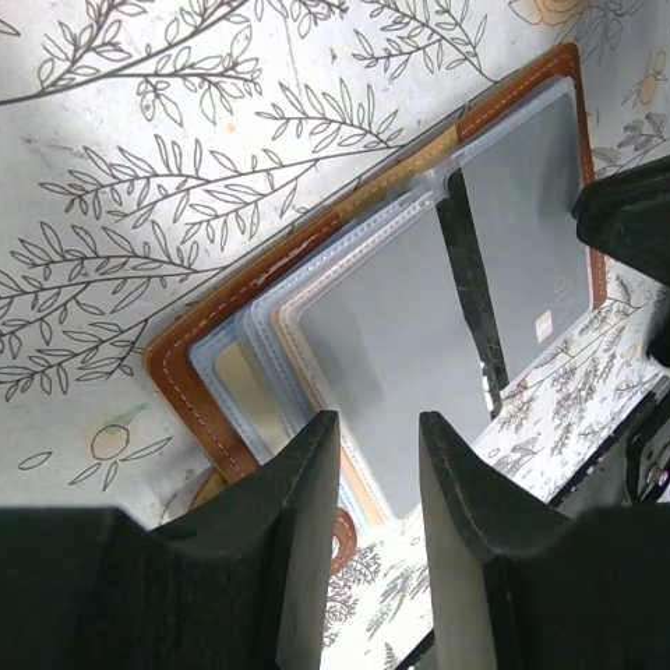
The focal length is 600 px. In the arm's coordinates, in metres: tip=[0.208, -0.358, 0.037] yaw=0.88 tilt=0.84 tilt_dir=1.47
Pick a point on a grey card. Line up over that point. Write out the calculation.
Grey card: at (384, 331)
Spot straight below the gripper: (340, 392)
Gap right in the image ≈ 0.015 m
Gap up in the image ≈ 0.013 m
Image right, in the arm's axes = (cos(yaw), sin(yaw)) = (cos(0.88), sin(0.88)) = (0.637, 0.771)
Image up, in the arm's axes = (-sin(yaw), cos(yaw)) = (-0.771, 0.637)
Move = gap right × image right + gap up × image up = 0.015 × (0.637, 0.771) + 0.013 × (-0.771, 0.637) = (0.000, 0.020) m
Target = tip + move = (0.208, -0.358) + (0.000, 0.020) = (0.208, -0.338) m
Distance to move = √(0.000² + 0.020²) = 0.02000 m
Already lined up (within 0.02 m)? 0.02000 ≥ 0.02, so no
